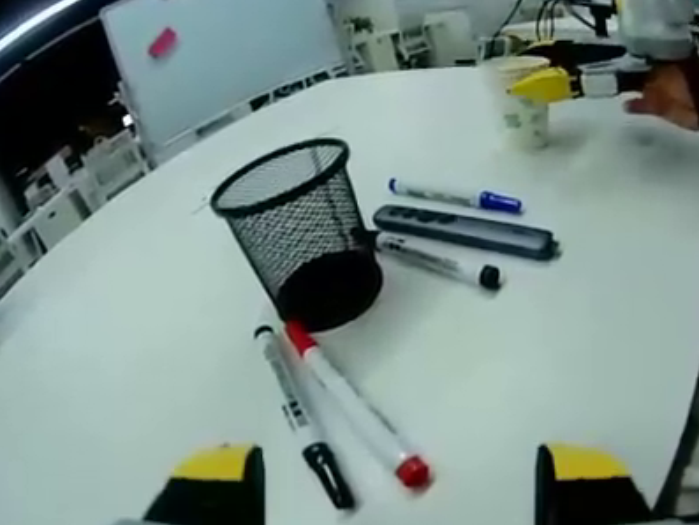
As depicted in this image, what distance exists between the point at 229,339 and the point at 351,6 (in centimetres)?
626.4

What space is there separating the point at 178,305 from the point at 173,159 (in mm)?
812

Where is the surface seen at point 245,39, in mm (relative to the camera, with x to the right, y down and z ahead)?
(-418, -833, 1187)

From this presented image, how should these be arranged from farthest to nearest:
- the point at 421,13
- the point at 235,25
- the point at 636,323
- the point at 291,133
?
the point at 421,13 > the point at 235,25 > the point at 291,133 > the point at 636,323

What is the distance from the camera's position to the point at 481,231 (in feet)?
0.820

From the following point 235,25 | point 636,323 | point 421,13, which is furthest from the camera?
point 421,13

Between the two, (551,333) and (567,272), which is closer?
(551,333)

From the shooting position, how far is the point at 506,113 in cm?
34.0

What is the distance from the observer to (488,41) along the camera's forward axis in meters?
2.036

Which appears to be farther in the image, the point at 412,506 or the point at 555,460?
the point at 412,506

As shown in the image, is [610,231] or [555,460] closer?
[555,460]

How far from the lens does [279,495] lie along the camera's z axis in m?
0.155

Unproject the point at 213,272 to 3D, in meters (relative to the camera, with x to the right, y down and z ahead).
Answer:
(-0.136, 0.009, 0.356)

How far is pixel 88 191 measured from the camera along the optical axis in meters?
2.695

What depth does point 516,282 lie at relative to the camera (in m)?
0.216

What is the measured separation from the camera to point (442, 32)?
159.74 inches

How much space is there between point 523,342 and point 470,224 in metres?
0.107

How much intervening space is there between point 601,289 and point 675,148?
27.0 cm

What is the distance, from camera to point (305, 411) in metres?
0.180

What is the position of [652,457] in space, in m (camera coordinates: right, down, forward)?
(0.126, 0.084, 0.102)

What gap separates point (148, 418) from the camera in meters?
0.224

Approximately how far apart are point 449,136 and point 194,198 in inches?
16.12

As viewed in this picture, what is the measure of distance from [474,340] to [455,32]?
16.260ft
